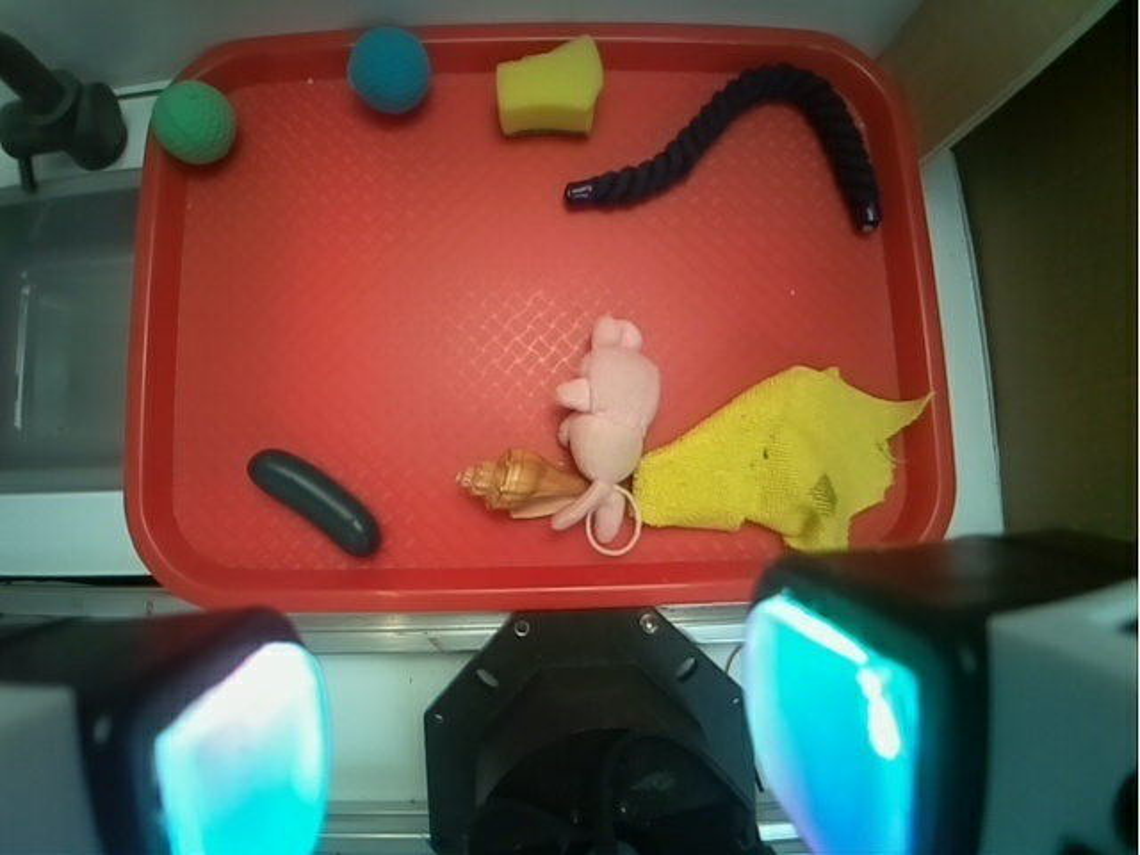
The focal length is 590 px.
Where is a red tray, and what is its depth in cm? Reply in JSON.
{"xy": [358, 287], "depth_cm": 30.2}
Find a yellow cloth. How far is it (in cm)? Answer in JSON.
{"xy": [775, 455], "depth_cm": 28.2}
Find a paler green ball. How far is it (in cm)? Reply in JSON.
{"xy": [193, 122], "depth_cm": 27.8}
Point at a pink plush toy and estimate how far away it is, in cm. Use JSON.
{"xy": [610, 419], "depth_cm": 26.6}
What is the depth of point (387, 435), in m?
0.294
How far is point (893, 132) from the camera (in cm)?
29.6
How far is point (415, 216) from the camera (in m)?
0.306
